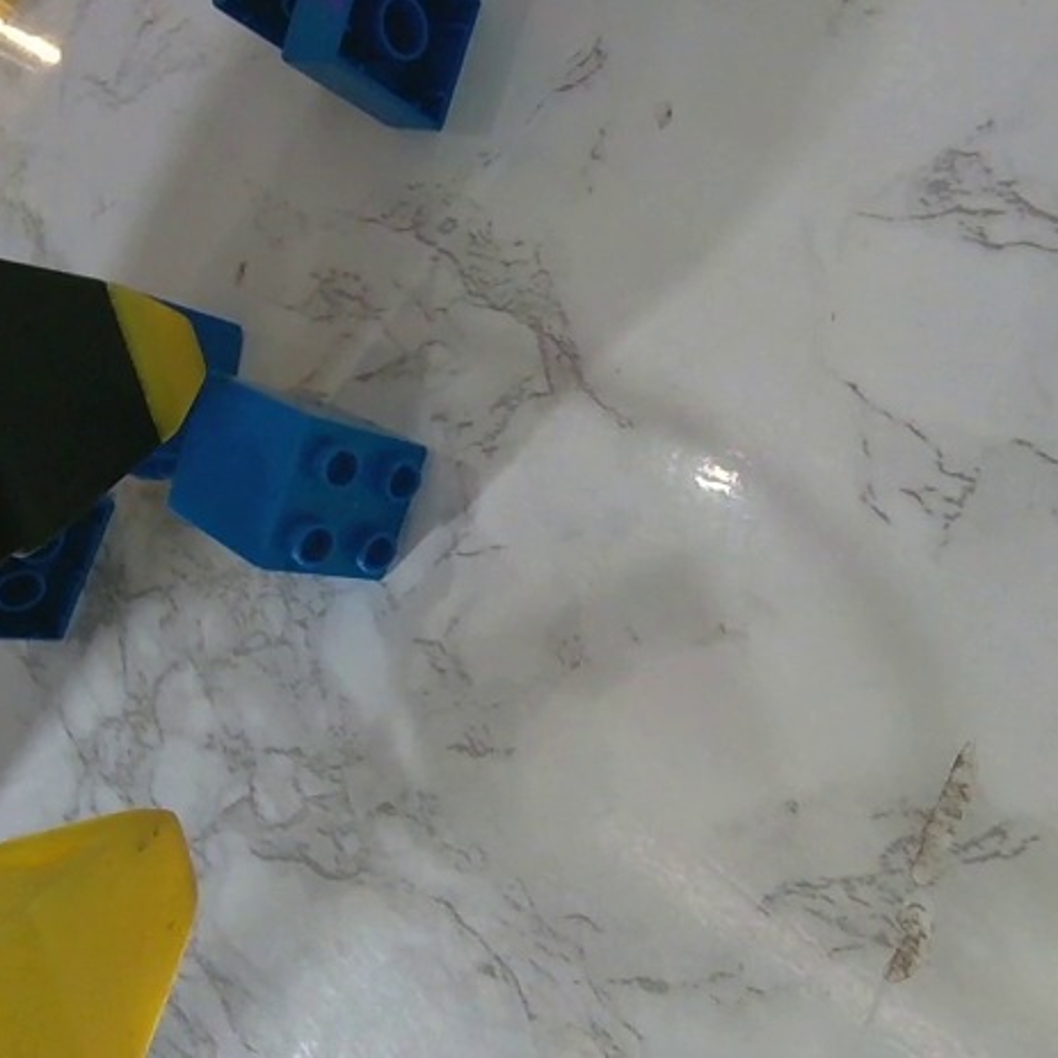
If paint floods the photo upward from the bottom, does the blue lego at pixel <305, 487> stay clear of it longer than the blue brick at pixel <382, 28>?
no
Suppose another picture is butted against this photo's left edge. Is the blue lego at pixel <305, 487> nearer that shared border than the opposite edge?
yes
